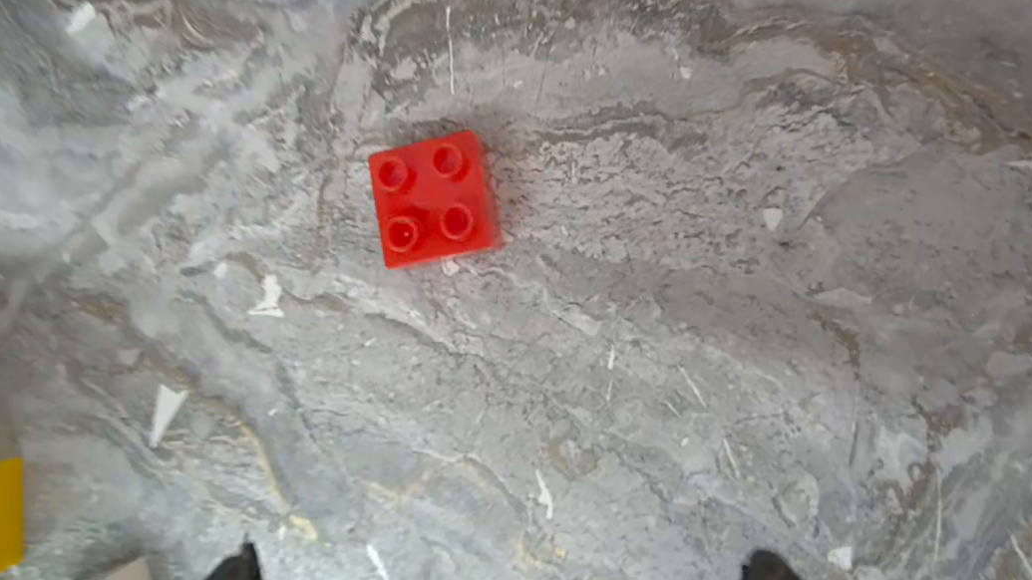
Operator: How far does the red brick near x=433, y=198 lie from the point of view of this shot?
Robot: 19.2 centimeters
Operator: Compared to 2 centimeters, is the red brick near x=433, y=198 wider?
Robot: yes
